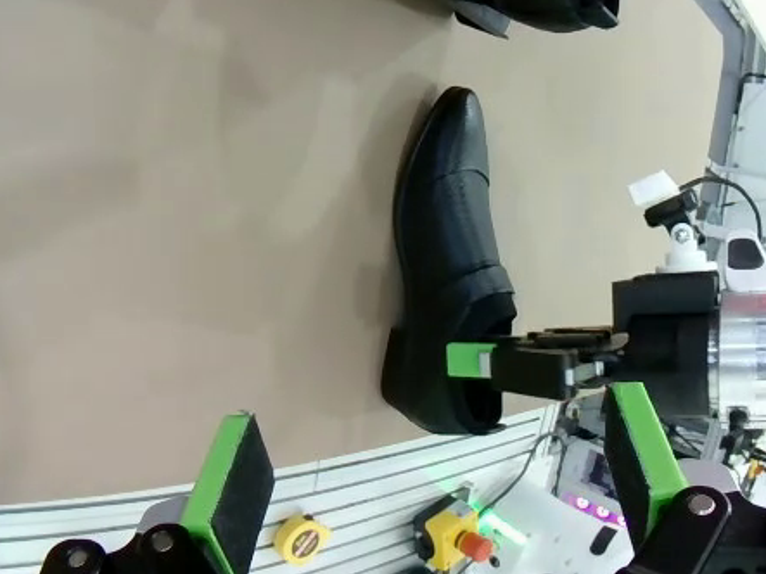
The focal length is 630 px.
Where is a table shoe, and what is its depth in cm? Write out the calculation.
Pixel: (448, 255)
Edge pixels: (442, 432), (466, 89)
Span in pixels = √((466 − 442)² + (432 − 89)²) = 344 px
True span ≈ 27.1 cm
Distance = focal length × true span / span in pixels = 630 × 27.1 / 344 = 49.6 cm
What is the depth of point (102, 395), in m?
0.337
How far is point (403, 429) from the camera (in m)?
0.552
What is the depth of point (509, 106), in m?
0.567
